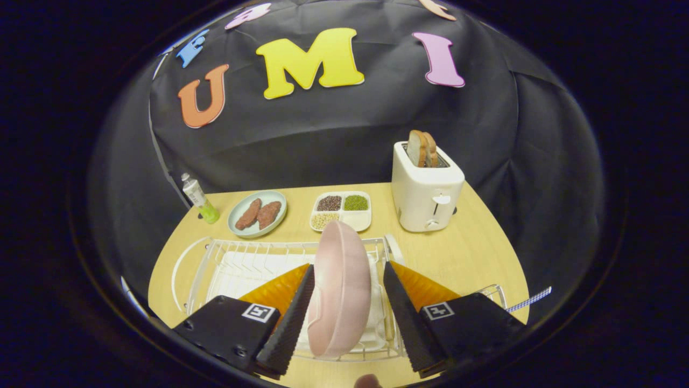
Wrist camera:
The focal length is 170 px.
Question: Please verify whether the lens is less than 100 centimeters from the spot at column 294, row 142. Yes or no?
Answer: yes

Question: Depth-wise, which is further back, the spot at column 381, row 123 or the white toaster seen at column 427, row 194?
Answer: The spot at column 381, row 123 is the farther one.

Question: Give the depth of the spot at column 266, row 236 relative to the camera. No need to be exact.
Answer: Around 42 centimeters.

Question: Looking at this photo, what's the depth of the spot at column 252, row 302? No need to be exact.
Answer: It's roughly 7 centimeters from the lens.

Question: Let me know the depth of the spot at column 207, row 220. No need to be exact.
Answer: About 46 centimeters from the camera.

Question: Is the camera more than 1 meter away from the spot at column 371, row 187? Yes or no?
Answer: no

